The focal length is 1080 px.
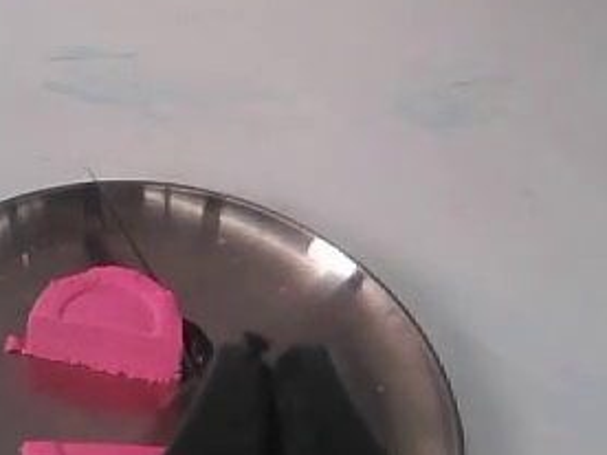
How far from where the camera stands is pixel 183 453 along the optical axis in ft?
0.30

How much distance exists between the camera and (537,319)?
0.57m

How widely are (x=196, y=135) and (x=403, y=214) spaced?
0.13 metres

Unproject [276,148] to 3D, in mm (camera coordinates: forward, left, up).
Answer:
(636, 16, 47)

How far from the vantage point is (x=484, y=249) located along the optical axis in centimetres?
60.9

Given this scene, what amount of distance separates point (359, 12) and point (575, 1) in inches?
8.16

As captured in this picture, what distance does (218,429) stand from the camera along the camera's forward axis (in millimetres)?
97

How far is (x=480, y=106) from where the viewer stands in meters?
0.73

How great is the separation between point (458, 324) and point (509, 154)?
0.17 m

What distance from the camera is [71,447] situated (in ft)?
1.37

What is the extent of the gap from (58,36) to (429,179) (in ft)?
0.82

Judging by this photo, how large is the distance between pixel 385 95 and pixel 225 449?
62.7cm

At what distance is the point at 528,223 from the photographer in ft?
2.09

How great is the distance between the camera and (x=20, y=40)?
0.66m

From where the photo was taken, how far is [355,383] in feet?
1.67

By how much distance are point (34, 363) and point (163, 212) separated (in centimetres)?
11.5

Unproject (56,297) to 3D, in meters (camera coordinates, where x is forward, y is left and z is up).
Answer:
(0.466, 0.106, -0.030)

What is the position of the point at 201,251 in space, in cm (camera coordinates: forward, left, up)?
(54.8, 5.2, -1.2)
